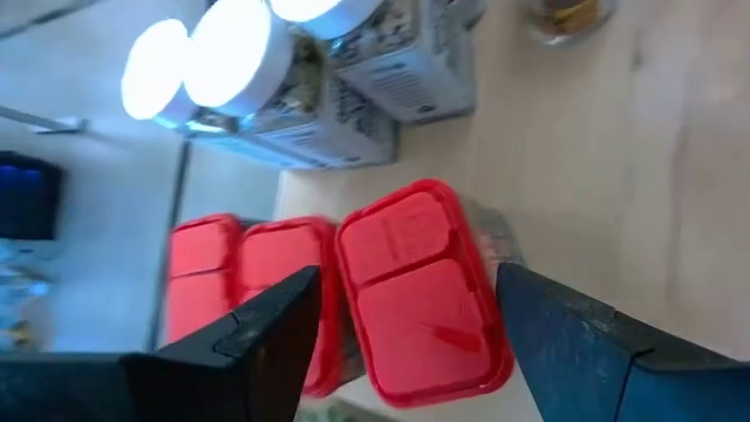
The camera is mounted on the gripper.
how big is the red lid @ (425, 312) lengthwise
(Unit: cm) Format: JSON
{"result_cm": 6.4}
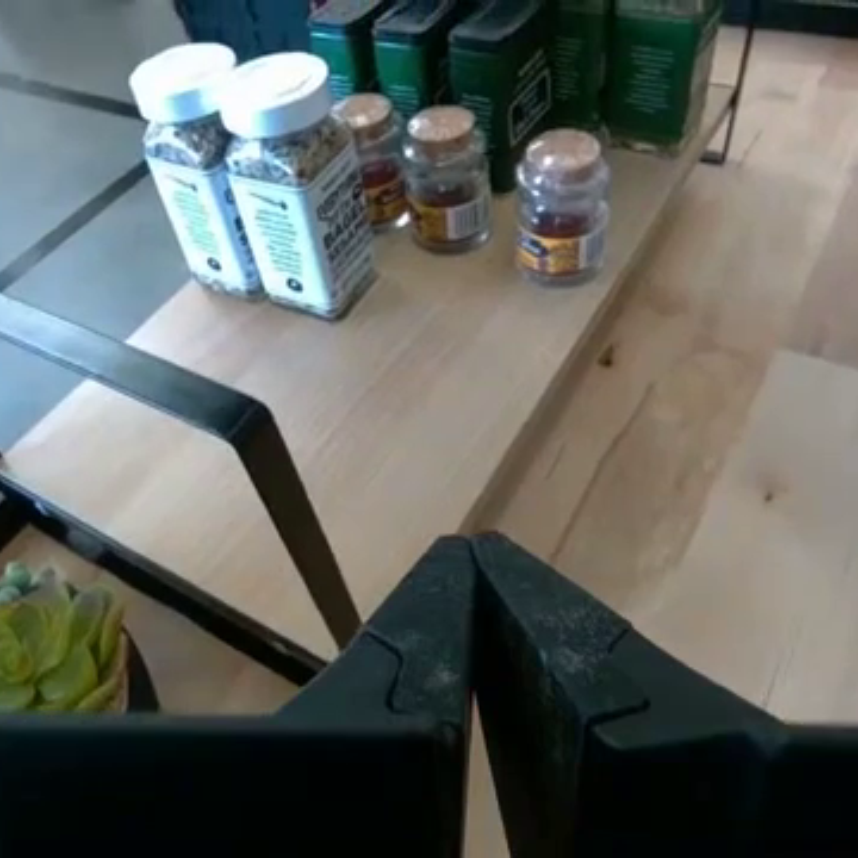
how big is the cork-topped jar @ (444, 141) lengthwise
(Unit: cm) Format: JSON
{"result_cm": 6.5}
